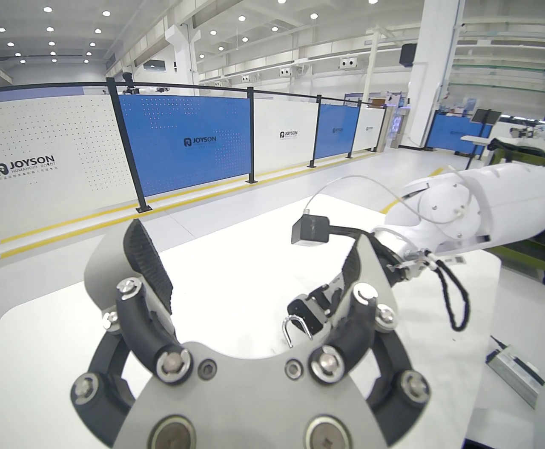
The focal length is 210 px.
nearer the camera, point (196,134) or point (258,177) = point (196,134)
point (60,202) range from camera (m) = 1.57
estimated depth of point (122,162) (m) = 1.77
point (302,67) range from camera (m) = 5.94
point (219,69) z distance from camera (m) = 6.30
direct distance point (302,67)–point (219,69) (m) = 2.60
